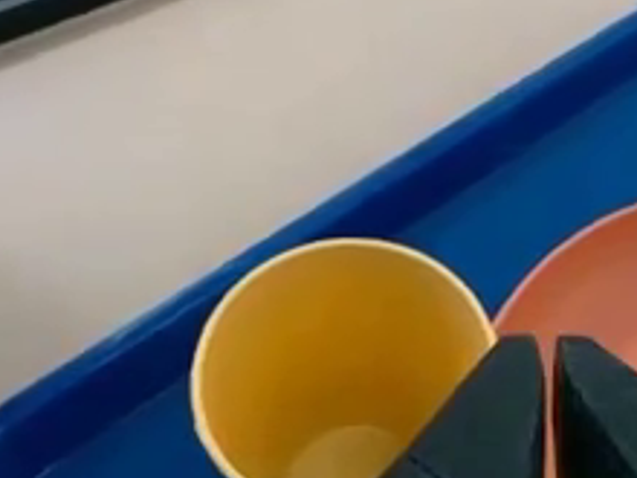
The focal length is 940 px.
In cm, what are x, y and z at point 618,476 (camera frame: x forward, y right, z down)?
(7.3, 2.4, 1.9)

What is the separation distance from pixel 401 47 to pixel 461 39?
0.035 m

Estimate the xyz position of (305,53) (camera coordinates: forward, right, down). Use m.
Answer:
(0.516, -0.005, -0.101)

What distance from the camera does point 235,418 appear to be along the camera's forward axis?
1.025 feet

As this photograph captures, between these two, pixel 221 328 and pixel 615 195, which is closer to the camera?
pixel 221 328

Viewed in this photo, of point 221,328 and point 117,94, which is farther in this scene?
point 117,94

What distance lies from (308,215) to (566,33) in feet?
0.662

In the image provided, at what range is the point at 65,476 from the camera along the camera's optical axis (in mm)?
398

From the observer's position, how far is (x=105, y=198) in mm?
472

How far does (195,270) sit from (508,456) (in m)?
0.381

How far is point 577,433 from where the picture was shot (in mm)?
86

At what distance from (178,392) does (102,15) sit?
230 mm

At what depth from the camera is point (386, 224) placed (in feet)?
1.447

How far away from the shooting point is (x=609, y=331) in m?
0.384

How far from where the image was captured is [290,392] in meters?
0.344

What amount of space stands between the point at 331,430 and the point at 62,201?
184 millimetres

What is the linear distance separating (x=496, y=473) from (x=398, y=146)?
0.419 m

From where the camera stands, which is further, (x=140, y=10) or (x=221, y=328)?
(x=140, y=10)

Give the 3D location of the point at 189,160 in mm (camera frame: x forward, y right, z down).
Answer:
(481, -62, -39)

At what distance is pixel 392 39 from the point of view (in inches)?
20.42

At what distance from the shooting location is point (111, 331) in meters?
0.436
